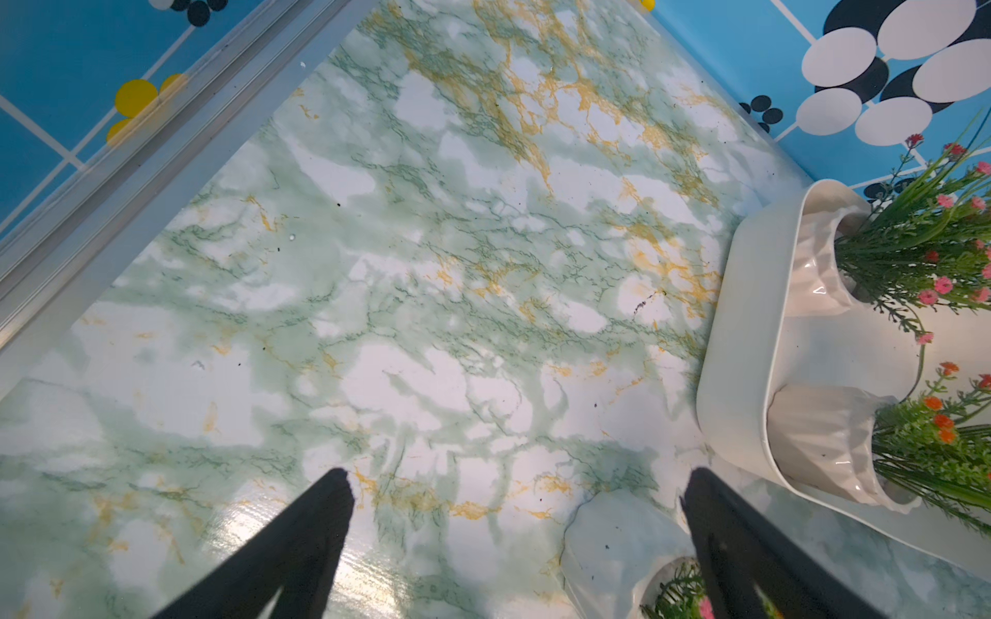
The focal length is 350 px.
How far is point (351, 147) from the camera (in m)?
0.26
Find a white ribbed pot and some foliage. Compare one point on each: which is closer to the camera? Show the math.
White ribbed pot: pixel (820, 420), depth ≈ 29.7 cm
Foliage: pixel (924, 465), depth ≈ 24.9 cm
Comparison: 24.9 < 29.7
Closer to the camera: foliage
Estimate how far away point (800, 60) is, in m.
0.36
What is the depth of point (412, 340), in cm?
25.5
